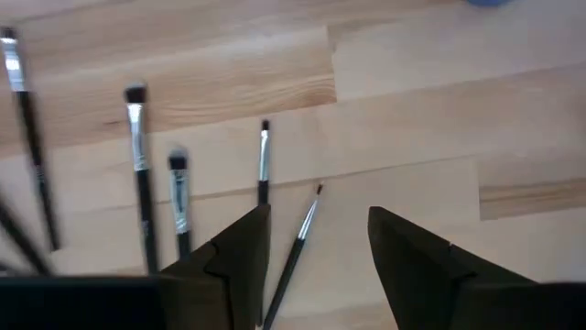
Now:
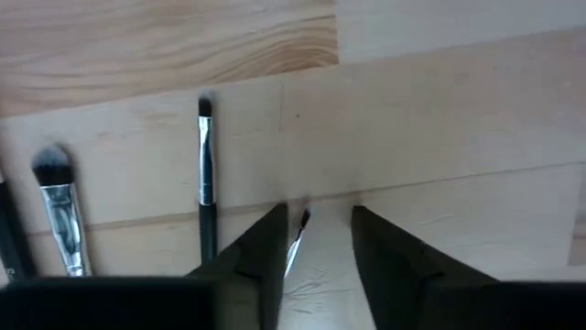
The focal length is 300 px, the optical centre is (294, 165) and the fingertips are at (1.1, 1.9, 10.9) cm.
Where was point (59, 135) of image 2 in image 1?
[183, 141]
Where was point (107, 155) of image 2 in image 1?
[207, 153]
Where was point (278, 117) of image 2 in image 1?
[305, 131]
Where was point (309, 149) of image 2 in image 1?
[323, 148]
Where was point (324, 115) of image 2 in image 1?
[330, 129]
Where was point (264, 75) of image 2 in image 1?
[297, 108]
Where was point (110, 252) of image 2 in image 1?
[202, 213]
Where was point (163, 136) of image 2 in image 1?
[240, 142]
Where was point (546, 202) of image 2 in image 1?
[459, 179]
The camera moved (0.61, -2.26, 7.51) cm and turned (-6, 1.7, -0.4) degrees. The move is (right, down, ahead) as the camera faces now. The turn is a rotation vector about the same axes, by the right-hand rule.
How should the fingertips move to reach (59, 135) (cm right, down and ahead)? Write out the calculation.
Match in image 1: (183, 141)
Lens distortion: small
Without the rotation = (183, 141) rotated by (6, -1.7, 0.4) degrees = (171, 108)
Disparity in x = 171 - 59 = 112 px
Pixels from centre = 171 - 294 = -123 px
Depth = (focal length * move right - pixels from centre * move ahead) / disparity = (300 * 0.61 - (-123) * 7.51) / 112 = (183 - (-923.73)) / 112 = 1106.73 / 112 = 9.9 cm
Right of the camera = (x - centre x) * depth / focal length = (59 - 294) * 9.9 / 300 = -7.8 cm
Down from the camera = (y - centre y) * depth / focal length = (135 - 165) * 9.9 / 300 = -1.0 cm
From the fingertips = (right, down, depth) - fingertips = (-7.8, -1.0, 9.9) - (1.1, 1.9, 10.9) = (-8.9, -2.9, -1.0) cm
Is that point where the fingertips would close? no
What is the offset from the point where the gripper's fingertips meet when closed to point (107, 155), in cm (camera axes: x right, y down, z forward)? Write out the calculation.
Match in image 1: (207, 153)
Lens distortion: small
Without the rotation = (207, 153) rotated by (6, -1.7, 0.4) degrees = (197, 120)
Disparity in x = 197 - 107 = 90 px
Pixels from centre = 197 - 294 = -97 px
Depth = (focal length * move right - pixels from centre * move ahead) / disparity = (300 * 0.61 - (-97) * 7.51) / 90 = (183 - (-728.47)) / 90 = 911.47 / 90 = 10.1 cm
Right of the camera = (x - centre x) * depth / focal length = (107 - 294) * 10.1 / 300 = -6.3 cm
Down from the camera = (y - centre y) * depth / focal length = (155 - 165) * 10.1 / 300 = -0.3 cm
From the fingertips = (right, down, depth) - fingertips = (-6.3, -0.3, 10.1) - (1.1, 1.9, 10.9) = (-7.4, -2.2, -0.8) cm
Is that point where the fingertips would close? no
